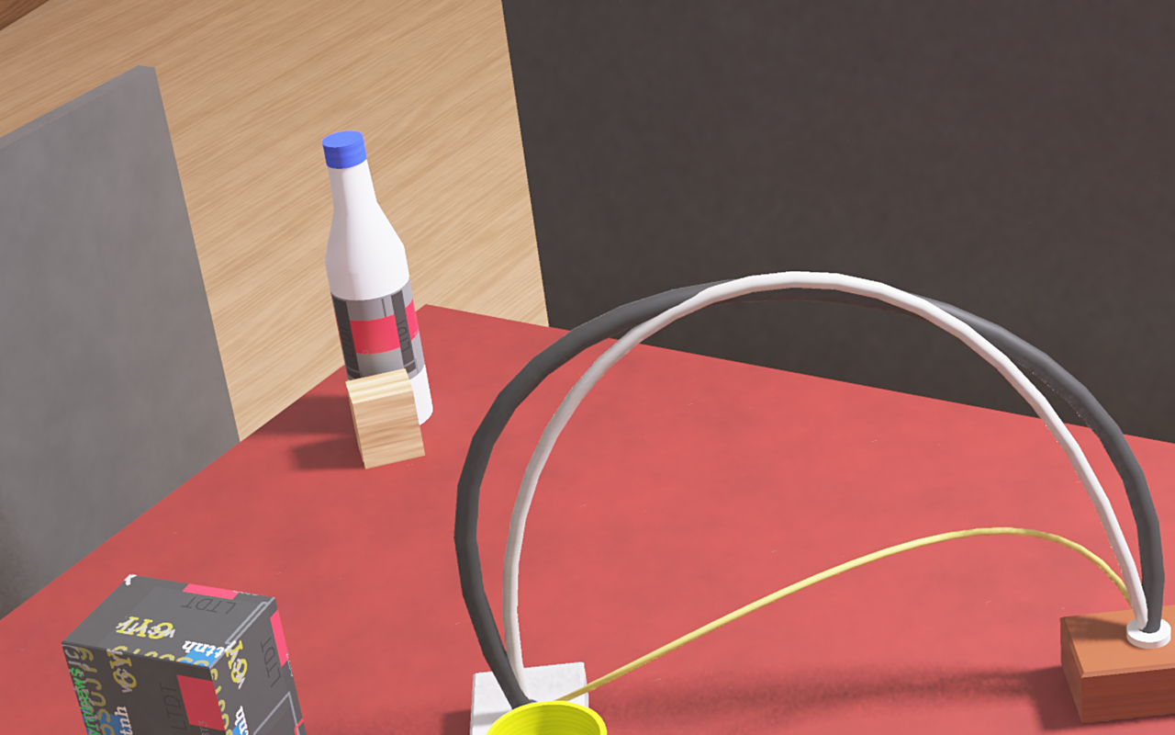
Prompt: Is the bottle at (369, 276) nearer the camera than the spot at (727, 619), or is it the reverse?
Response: spot at (727, 619)

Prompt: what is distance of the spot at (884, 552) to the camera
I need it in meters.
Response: 1.22

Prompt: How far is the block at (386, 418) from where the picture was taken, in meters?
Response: 1.58

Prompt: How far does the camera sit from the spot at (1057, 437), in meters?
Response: 1.21

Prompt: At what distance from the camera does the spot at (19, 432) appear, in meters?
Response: 1.83

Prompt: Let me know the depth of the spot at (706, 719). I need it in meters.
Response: 1.29

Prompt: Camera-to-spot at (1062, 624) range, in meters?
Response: 1.27

